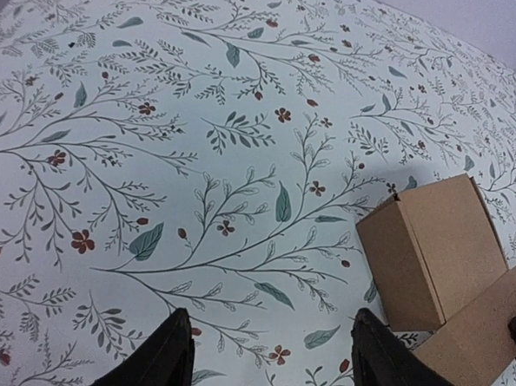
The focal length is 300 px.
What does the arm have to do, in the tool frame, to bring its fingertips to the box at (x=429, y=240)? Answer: right by 115 millimetres, down by 39 millimetres and forward by 93 millimetres
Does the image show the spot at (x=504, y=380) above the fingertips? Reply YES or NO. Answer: NO
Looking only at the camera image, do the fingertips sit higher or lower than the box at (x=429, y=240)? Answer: lower
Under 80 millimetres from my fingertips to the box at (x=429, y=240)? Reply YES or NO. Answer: NO
